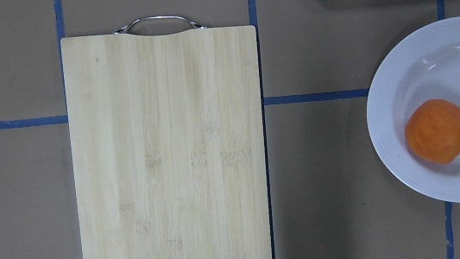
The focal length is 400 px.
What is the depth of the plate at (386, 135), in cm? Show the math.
Real size ≈ 23.3 cm
Opposite edges: (451, 17), (451, 201)
Size in pixels = 201 - 17 = 184 px
Depth = focal length · real size / size in pixels = 400 · 23.3 / 184 = 50.7 cm
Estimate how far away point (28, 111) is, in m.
0.506
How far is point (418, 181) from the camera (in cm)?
51.8
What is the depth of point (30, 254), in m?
0.521
